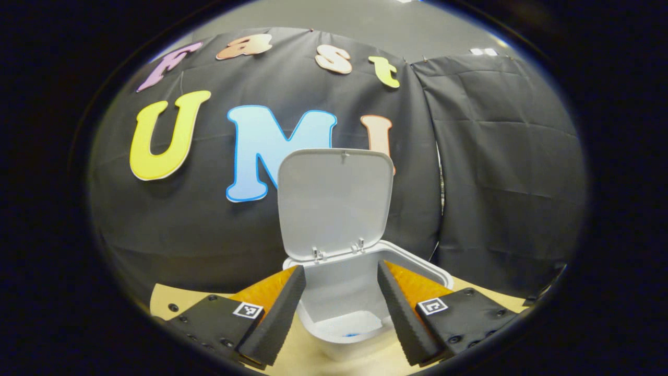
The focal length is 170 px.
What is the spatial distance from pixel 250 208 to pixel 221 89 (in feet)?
1.664

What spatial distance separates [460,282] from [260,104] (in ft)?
3.395

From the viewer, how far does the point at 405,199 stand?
0.761m

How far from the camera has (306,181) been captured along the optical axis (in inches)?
10.20

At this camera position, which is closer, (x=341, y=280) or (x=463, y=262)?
(x=341, y=280)

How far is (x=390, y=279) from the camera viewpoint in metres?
0.111

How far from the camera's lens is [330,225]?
300 mm

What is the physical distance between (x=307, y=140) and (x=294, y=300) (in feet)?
1.791

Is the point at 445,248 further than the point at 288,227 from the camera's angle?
Yes

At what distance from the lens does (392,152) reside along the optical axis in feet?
2.429

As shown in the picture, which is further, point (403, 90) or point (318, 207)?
point (403, 90)

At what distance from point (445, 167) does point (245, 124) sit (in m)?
0.957

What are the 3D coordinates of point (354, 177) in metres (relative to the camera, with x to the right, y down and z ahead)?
(0.033, -0.029, 0.290)

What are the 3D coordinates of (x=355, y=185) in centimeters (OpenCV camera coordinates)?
(3.5, -1.2, 29.6)

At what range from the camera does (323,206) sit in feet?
0.933

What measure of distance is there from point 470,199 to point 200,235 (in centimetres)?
118.3

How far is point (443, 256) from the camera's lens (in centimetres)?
76.1

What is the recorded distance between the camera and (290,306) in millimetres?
84

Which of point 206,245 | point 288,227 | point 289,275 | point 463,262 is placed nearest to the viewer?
point 289,275

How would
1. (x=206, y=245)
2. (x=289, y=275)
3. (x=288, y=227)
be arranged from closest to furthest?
1. (x=289, y=275)
2. (x=288, y=227)
3. (x=206, y=245)

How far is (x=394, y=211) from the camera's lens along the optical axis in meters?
0.751

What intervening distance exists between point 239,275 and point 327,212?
0.469 m

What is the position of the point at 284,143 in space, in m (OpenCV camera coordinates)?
(-0.171, -0.179, 0.511)
